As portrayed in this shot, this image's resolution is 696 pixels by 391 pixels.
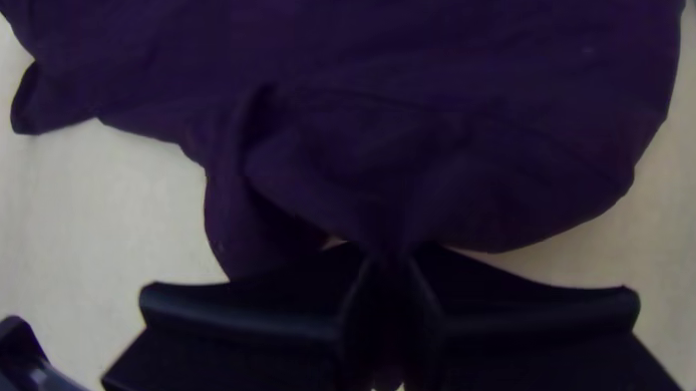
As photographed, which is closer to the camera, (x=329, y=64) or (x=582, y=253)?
(x=582, y=253)

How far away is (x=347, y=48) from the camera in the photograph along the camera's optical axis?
0.162 metres

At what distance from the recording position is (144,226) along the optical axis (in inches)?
6.82

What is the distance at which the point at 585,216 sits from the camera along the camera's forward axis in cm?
13.0

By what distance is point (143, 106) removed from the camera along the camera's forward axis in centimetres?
17.6

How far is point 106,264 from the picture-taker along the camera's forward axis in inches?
6.96

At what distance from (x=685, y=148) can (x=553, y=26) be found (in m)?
0.110

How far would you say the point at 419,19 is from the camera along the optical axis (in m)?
0.155

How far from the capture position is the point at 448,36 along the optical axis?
0.504 ft

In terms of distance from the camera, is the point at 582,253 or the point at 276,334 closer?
the point at 276,334

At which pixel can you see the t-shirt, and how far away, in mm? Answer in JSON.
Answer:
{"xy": [411, 40], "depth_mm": 157}

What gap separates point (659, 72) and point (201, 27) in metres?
0.271

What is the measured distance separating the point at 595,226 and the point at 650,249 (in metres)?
0.041

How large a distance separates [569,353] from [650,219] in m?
0.154

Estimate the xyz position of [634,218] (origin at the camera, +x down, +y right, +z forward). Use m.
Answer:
(0.017, 0.142, 0.129)

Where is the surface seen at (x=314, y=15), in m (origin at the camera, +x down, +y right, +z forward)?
(-0.094, -0.020, 0.163)

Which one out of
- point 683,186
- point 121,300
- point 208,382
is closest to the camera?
point 208,382

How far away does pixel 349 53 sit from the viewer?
162 mm
